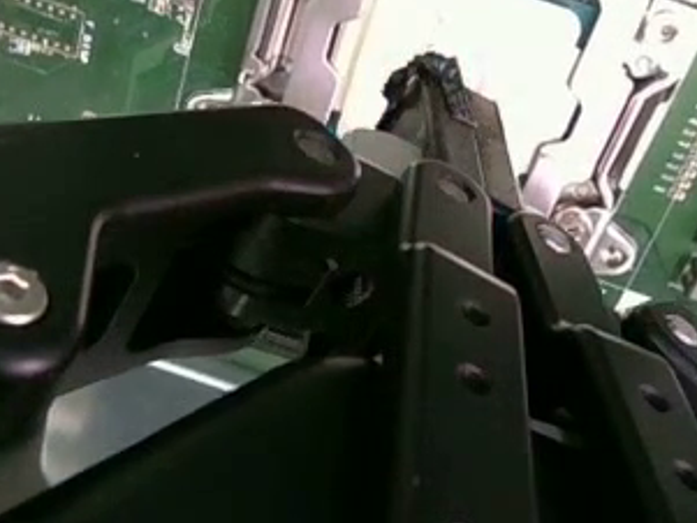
depth of pixel column 626, row 140
=> 18.5 cm
In this picture, how far from the camera is pixel column 512, row 461?
=> 7.6 cm
What's the distance between pixel column 512, row 461 and pixel column 626, row 140?
=> 12.4 cm
Is pixel column 665, row 204 or pixel column 283, row 503 the nearer one?
=> pixel column 283, row 503
Estimate the distance from the camera to pixel column 394, row 413.
=> 7.7 cm
Between pixel column 302, row 304 and pixel column 549, row 142, which is further from where the shot was taken?
=> pixel column 549, row 142
